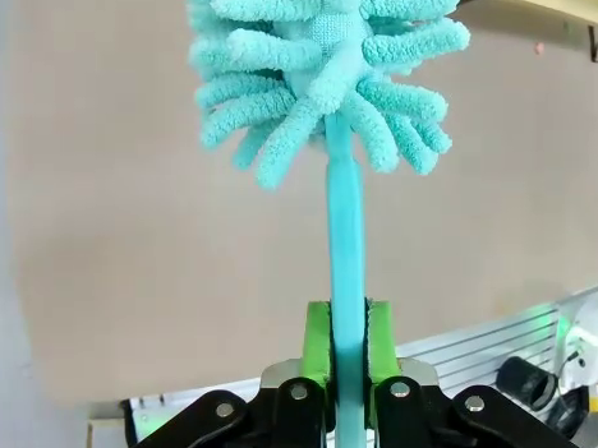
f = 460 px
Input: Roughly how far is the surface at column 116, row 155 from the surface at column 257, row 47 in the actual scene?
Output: roughly 35.1 centimetres
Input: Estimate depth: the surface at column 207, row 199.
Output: It's 45.4 centimetres away.
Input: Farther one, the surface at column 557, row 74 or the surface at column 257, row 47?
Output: It's the surface at column 557, row 74.
